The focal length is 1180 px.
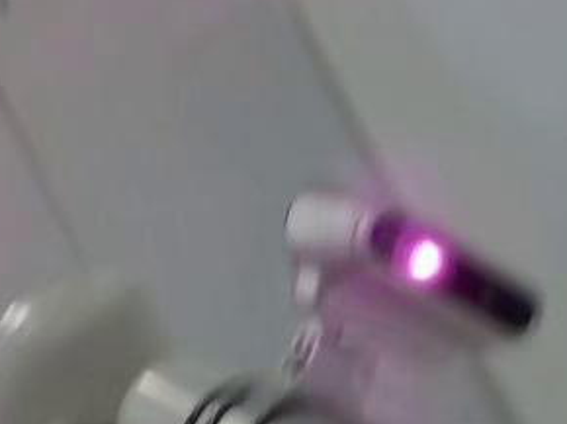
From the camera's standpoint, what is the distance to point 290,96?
130.2 centimetres

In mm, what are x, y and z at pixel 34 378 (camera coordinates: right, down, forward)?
(-87, 59, 426)

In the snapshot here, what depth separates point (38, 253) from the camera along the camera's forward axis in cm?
129.6

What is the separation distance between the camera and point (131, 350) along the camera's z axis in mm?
433

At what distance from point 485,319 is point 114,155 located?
3.201 feet

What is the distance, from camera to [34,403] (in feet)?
1.401

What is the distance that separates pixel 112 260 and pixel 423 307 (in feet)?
3.114

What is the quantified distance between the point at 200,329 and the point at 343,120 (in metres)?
0.273

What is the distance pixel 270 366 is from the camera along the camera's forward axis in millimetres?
1256

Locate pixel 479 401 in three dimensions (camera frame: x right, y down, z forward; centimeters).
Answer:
(20.4, 19.8, 121.4)

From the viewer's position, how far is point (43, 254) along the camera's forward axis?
1295mm

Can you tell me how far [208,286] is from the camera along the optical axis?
50.29 inches

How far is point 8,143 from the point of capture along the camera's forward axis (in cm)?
131.9

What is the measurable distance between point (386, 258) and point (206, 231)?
3.077 ft

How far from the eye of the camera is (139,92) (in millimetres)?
1317

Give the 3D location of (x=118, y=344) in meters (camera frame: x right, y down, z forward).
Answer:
(-0.059, 0.048, 0.431)
